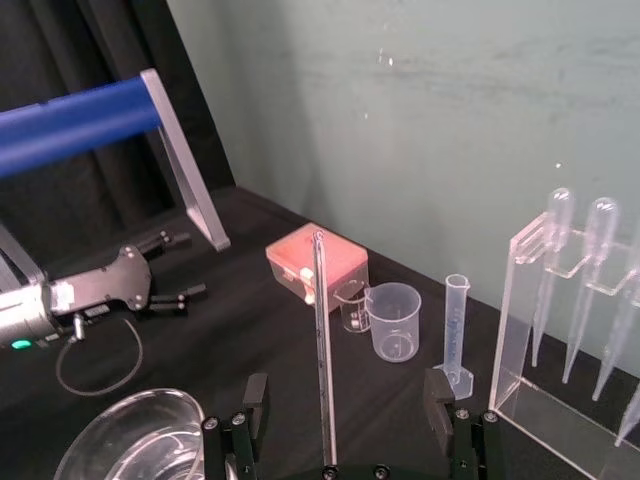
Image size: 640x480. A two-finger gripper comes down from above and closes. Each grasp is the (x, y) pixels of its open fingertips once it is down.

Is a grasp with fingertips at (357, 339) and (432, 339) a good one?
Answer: No

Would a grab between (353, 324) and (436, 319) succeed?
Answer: Yes

